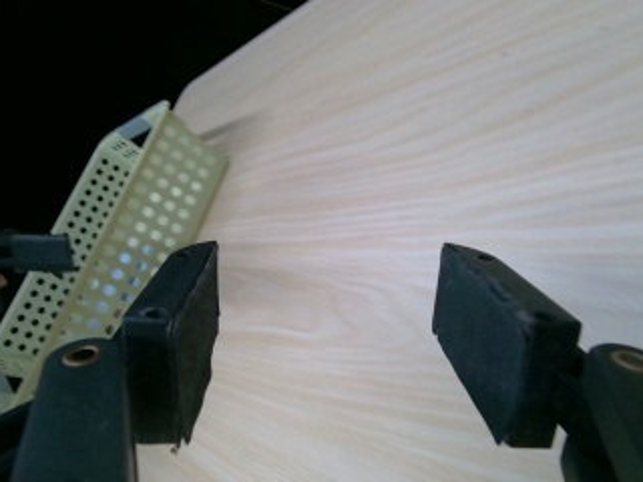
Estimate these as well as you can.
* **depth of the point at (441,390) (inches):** 7.3
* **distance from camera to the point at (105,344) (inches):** 2.6
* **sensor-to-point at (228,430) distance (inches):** 10.3
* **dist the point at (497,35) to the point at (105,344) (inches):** 10.6
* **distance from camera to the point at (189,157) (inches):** 15.8
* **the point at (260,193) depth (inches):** 14.3
